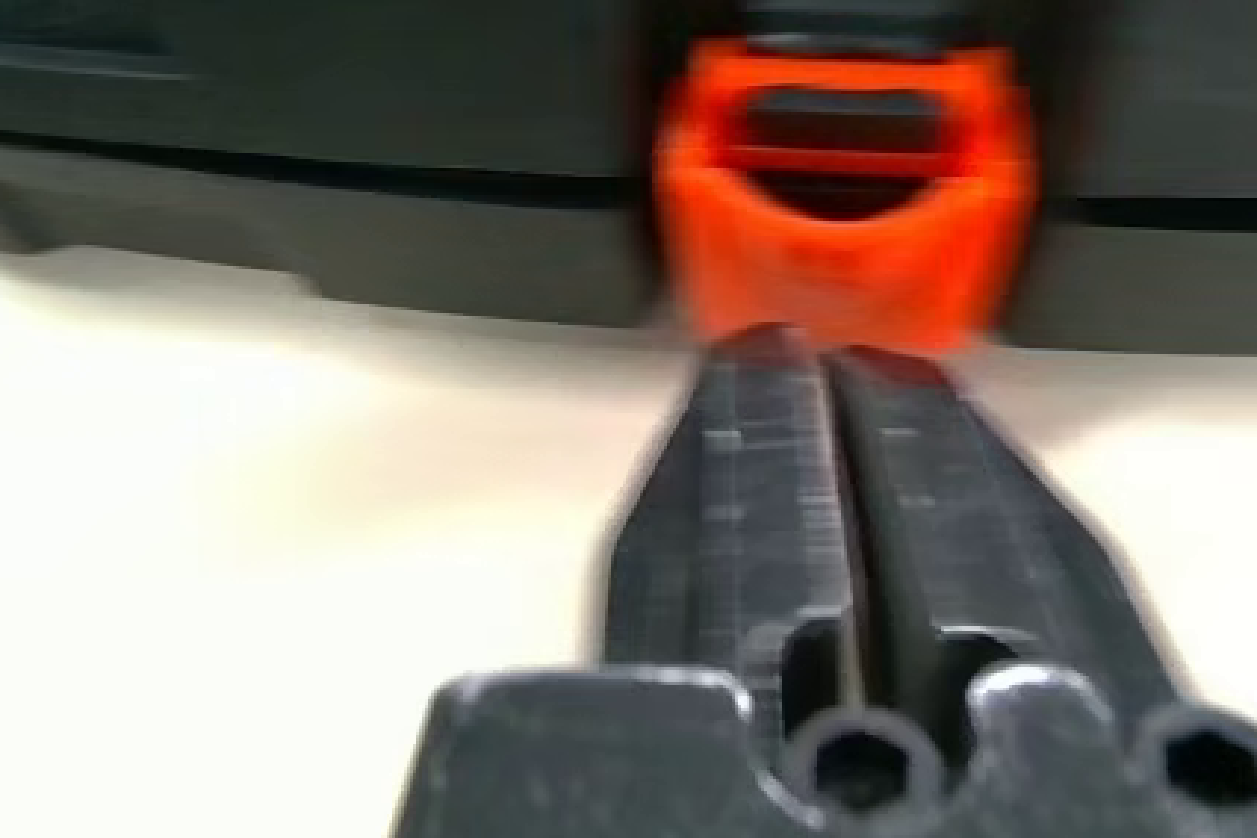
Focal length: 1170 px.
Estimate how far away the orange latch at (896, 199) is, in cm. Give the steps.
Physical span ≈ 3.1 cm
Edge pixels: (658, 191), (1032, 204)
Span in the image = √((1032 − 658)² + (204 − 191)²) = 374 px
Depth = focal length × physical span ÷ span in the image = 1170 × 3.1 ÷ 374 = 9.7 cm
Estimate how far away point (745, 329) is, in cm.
9.7
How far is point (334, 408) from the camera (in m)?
0.128
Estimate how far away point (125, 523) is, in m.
0.122
